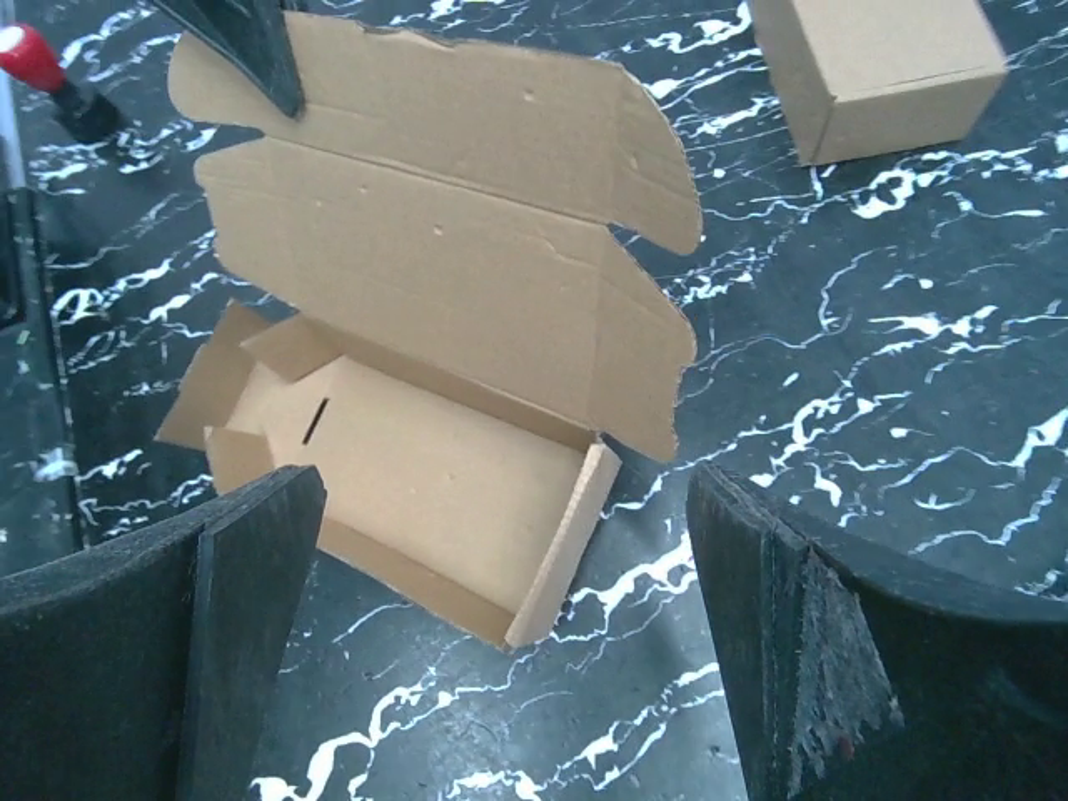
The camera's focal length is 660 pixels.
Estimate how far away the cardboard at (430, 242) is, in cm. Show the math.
Physical size ≈ 22.7 cm
Endpoints: (411, 598), (441, 41)
Size in pixels = √((441 - 411)² + (598 - 41)²) = 558 px
Depth = focal length × physical size / size in pixels = 660 × 22.7 / 558 = 26.8 cm
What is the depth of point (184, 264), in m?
0.45
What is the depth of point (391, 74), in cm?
23.0
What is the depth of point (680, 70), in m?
0.44
